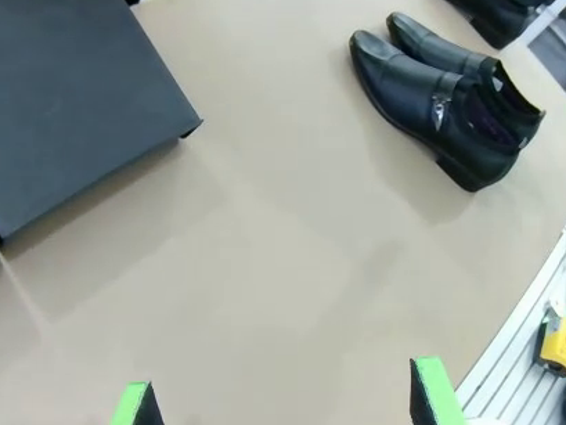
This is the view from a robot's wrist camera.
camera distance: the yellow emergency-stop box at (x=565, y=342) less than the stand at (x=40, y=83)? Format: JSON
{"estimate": false}

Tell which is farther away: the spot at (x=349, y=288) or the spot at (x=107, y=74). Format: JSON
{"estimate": "spot at (x=349, y=288)"}

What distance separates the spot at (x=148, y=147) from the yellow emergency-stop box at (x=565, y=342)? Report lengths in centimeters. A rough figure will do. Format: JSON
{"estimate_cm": 69}

